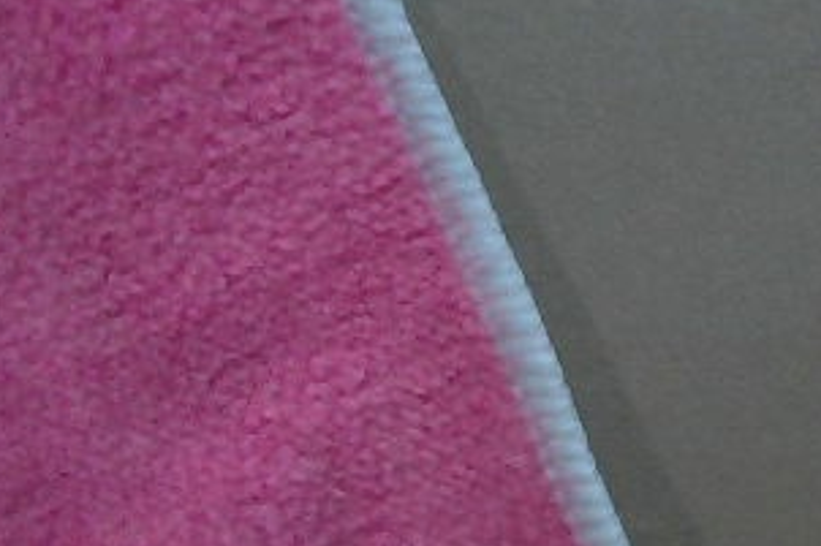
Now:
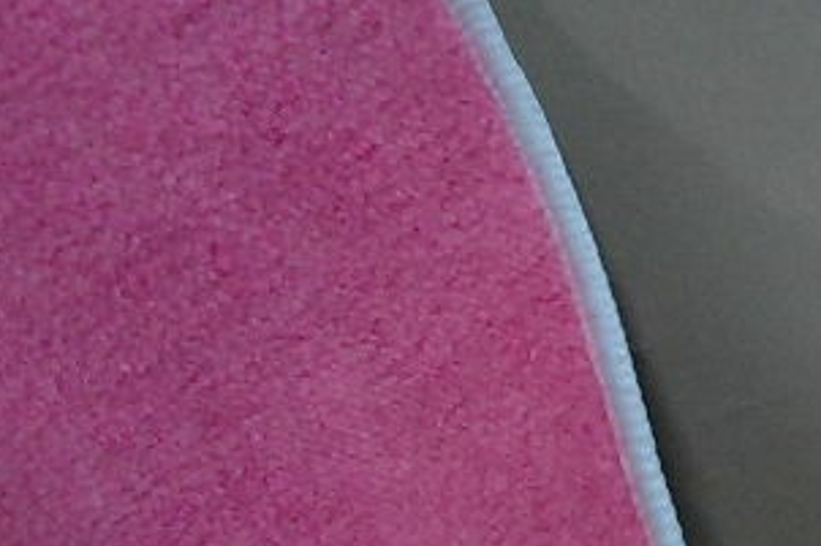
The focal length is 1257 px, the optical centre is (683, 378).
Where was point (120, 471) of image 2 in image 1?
out of view
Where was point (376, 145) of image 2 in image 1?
out of view
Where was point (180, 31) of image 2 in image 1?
out of view
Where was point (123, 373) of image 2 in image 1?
out of view
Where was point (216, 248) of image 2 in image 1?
out of view
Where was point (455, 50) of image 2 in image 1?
out of view
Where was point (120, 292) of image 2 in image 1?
out of view
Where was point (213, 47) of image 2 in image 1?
out of view
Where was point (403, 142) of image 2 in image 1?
out of view
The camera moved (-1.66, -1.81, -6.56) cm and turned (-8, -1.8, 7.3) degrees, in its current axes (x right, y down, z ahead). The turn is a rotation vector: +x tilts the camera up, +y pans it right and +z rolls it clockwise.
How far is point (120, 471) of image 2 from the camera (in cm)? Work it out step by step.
In image 1: out of view, so can't triangulate
Depth ~ 22.2 cm
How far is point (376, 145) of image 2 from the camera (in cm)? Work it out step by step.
In image 1: out of view, so can't triangulate
Depth ~ 20.9 cm
